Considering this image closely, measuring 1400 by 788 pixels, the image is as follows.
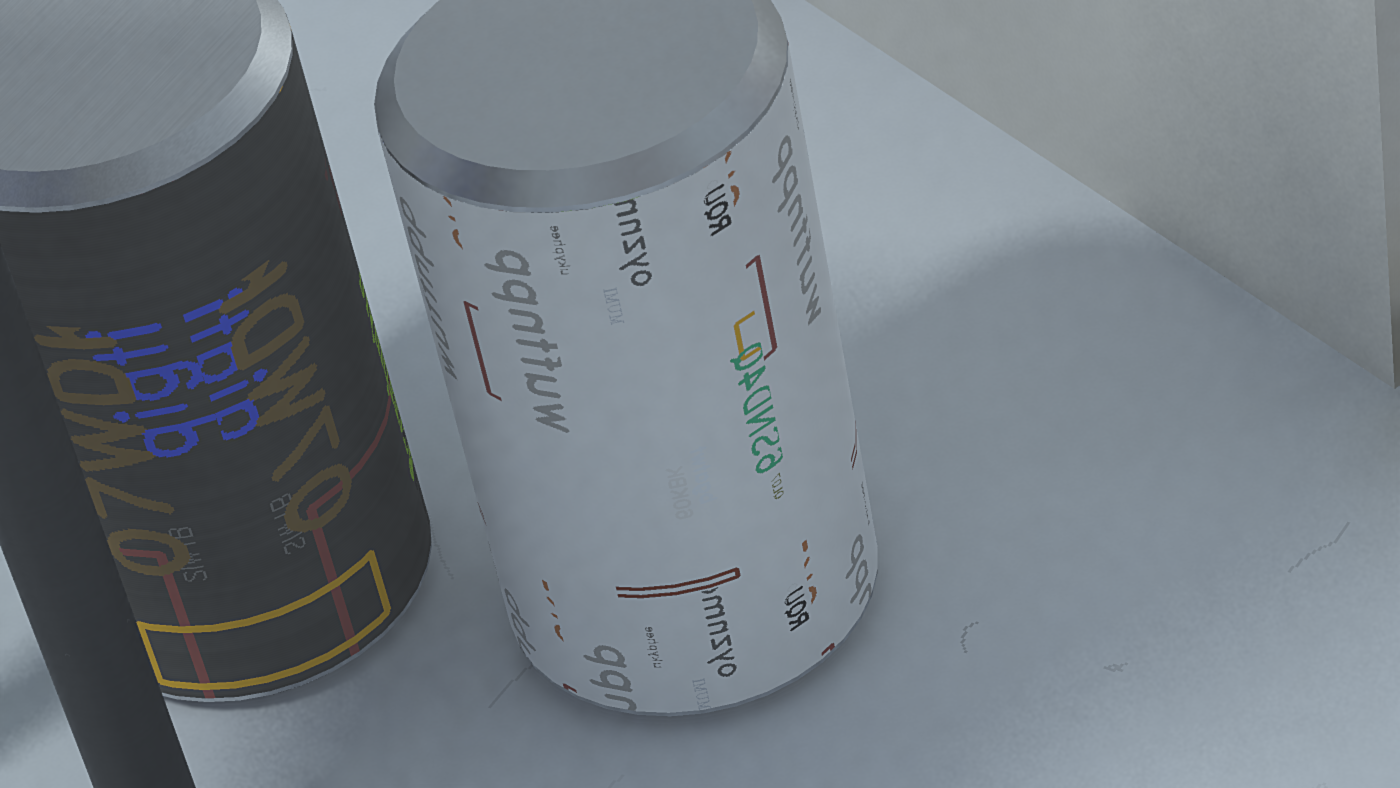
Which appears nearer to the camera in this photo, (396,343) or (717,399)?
(717,399)

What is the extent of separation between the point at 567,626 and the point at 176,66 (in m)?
0.116

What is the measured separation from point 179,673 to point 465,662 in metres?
0.050

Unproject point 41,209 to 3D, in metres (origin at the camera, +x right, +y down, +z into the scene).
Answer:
(-0.103, -0.029, 0.622)

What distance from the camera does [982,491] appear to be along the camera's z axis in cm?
71.3

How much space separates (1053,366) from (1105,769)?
0.329 ft

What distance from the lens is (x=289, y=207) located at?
0.645m

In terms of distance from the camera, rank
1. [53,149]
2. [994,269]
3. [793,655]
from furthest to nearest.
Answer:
[994,269] → [793,655] → [53,149]

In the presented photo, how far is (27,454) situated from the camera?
0.593 metres

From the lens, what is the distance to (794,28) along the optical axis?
821mm

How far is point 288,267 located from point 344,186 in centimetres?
15.9

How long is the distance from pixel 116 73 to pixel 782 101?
0.108 meters

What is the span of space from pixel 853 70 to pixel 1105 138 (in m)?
0.073

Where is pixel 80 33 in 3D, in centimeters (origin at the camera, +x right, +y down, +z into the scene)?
(-10.1, -5.9, 64.8)

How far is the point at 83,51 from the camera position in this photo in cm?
64.4

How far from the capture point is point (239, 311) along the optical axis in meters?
0.645

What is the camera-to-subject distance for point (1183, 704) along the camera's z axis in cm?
66.8

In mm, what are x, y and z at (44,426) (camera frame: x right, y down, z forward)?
(-98, 5, 593)

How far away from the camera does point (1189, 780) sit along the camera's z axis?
25.79 inches

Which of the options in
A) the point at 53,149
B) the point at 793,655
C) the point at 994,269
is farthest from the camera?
the point at 994,269

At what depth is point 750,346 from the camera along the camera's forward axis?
0.631 m

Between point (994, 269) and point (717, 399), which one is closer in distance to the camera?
point (717, 399)

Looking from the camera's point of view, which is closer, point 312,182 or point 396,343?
point 312,182
